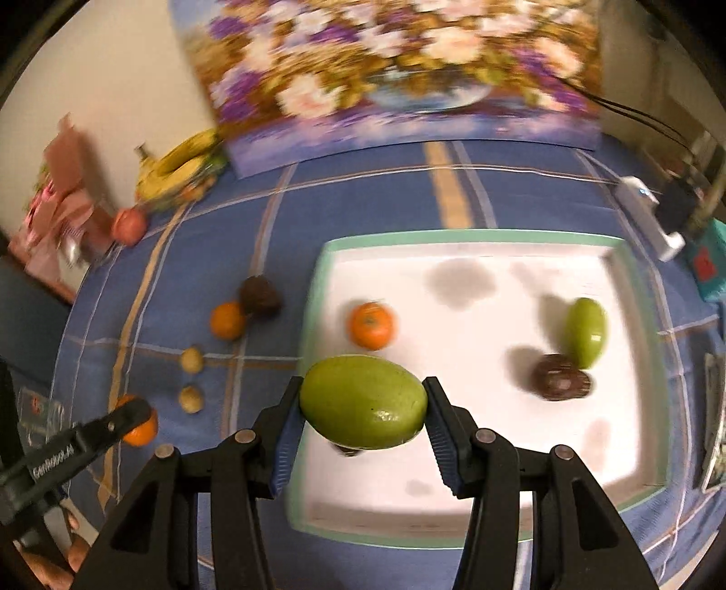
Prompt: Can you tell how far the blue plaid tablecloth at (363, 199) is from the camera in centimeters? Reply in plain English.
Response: From where the picture was taken, the blue plaid tablecloth at (363, 199) is about 28.9 cm away.

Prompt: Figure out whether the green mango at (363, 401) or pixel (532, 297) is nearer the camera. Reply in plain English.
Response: Weighing pixel (532, 297) against the green mango at (363, 401) for camera distance, the nearer is the green mango at (363, 401).

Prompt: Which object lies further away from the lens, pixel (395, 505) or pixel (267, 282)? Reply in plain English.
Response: Checking pixel (395, 505) against pixel (267, 282), the farther from the camera turns out to be pixel (267, 282).

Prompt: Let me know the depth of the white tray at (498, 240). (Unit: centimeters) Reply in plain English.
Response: The white tray at (498, 240) has a depth from the camera of 21.2 cm.

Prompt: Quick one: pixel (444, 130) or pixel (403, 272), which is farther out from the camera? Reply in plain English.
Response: Measured from the camera, the farther of pixel (403, 272) and pixel (444, 130) is pixel (444, 130).

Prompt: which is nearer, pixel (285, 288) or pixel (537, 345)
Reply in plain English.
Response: The nearer to the camera, of pixel (285, 288) and pixel (537, 345), is pixel (537, 345).

